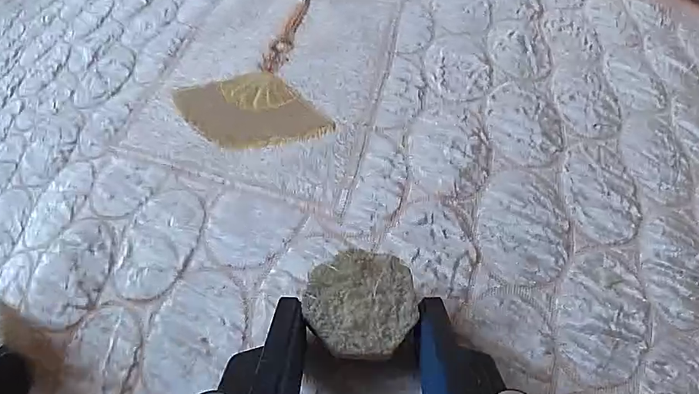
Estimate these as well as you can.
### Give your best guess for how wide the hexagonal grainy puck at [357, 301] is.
Just about 1.1 inches.

